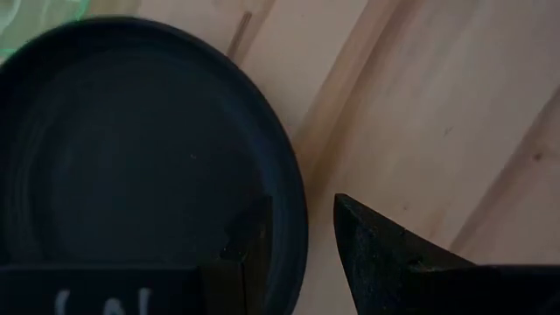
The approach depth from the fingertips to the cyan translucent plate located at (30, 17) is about 0.086 m.
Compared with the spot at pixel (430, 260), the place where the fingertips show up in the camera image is higher.
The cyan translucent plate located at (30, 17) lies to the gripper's left.
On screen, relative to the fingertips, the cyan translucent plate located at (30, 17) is higher.
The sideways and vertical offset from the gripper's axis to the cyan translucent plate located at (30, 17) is 0.158 m to the left and 0.078 m up.
